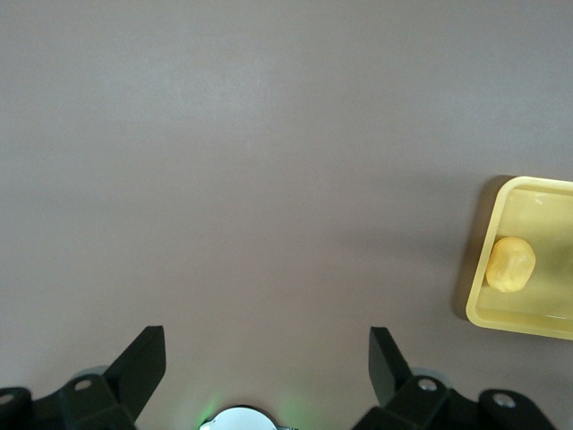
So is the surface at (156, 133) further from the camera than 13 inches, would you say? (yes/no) Yes.
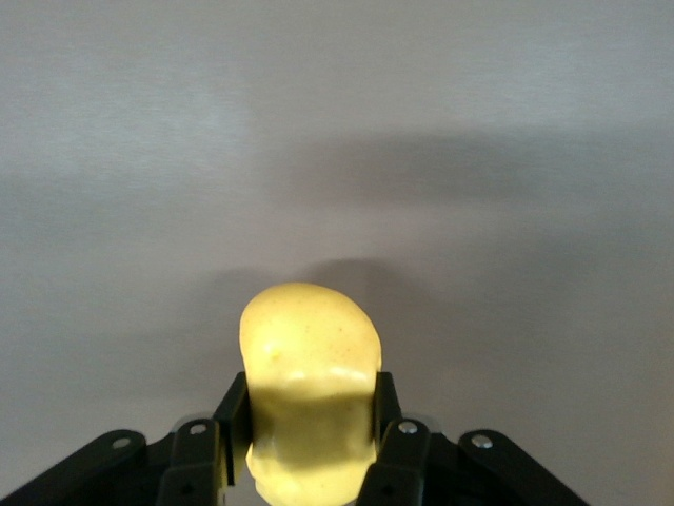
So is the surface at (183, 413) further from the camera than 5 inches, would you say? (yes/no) Yes.
